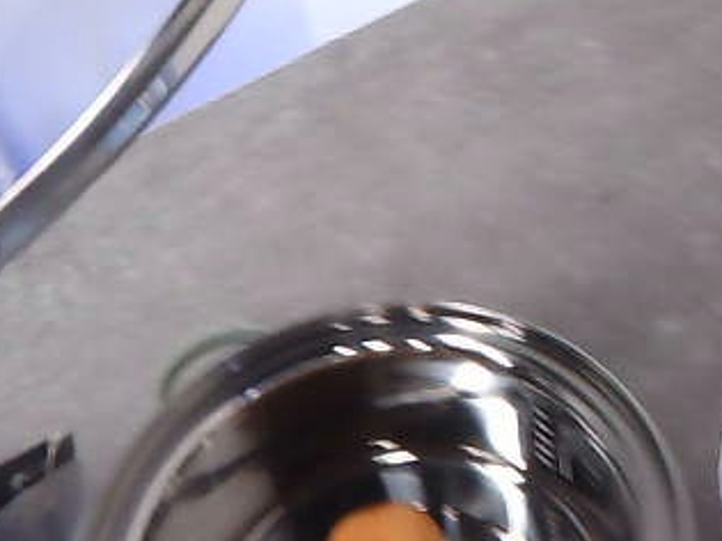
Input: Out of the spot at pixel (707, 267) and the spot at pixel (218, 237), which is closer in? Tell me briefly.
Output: I'd say the spot at pixel (707, 267).
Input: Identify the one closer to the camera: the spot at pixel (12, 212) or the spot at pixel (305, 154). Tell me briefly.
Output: The spot at pixel (12, 212), it seems.
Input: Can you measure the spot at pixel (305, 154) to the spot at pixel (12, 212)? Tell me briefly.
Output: Around 58.3 cm, point to point.
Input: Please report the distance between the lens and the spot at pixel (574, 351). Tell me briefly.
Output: 43.9 cm.
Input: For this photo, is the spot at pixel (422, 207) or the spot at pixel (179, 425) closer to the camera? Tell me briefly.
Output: That's the spot at pixel (179, 425).
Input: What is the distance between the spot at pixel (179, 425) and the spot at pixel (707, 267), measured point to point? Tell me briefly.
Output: That's roughly 37.0 cm.
